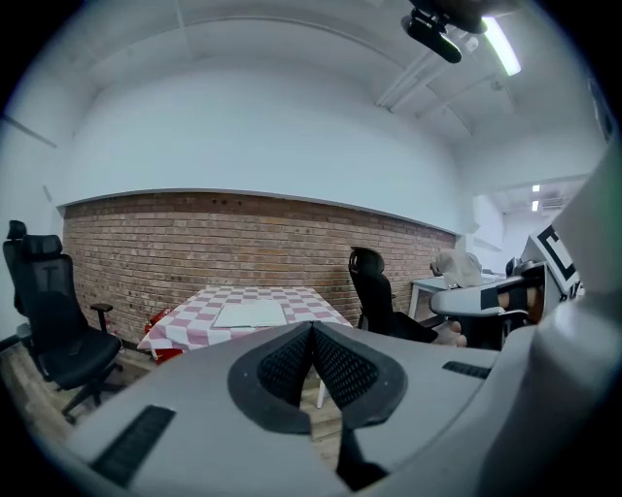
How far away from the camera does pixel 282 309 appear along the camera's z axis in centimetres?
70.3

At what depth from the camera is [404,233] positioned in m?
1.460

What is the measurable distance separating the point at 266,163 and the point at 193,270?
0.933m

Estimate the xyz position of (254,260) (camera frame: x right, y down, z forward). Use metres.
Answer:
(-0.409, 0.069, 1.034)

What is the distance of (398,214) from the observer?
126.6 centimetres

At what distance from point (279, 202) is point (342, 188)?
1.649ft

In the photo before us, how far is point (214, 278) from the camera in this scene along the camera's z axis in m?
0.951

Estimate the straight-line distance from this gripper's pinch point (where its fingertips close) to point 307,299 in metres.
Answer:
0.796

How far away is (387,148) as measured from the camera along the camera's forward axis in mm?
1211

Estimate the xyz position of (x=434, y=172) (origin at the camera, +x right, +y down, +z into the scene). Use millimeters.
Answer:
(1676, -1064, 1467)

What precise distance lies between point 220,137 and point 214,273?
0.997 metres

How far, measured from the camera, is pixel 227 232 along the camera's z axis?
0.973 m

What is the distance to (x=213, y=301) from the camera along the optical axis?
0.687 metres

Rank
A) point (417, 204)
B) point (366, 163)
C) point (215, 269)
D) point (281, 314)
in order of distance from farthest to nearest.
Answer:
point (417, 204), point (366, 163), point (215, 269), point (281, 314)

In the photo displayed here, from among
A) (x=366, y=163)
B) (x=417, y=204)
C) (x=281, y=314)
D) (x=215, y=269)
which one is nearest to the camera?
(x=281, y=314)

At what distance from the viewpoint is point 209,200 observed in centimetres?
92.0

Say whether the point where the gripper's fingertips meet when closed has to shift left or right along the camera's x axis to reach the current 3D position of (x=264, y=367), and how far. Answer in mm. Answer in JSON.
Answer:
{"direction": "left", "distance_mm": 29}

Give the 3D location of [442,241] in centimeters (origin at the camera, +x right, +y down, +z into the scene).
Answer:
(197.0, -15.0, 173.3)

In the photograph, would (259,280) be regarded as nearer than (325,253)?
Yes

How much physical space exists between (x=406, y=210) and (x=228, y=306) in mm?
1682

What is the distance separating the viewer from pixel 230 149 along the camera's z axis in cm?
82.9

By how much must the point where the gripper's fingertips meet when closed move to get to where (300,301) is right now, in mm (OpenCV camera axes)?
(-62, 243, 723)

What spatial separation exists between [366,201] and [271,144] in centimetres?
87.3

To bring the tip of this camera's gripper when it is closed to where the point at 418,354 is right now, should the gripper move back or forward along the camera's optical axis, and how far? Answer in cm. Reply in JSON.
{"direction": "back", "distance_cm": 6.1}

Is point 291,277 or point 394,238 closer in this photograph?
point 291,277

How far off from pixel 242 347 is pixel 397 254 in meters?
1.686
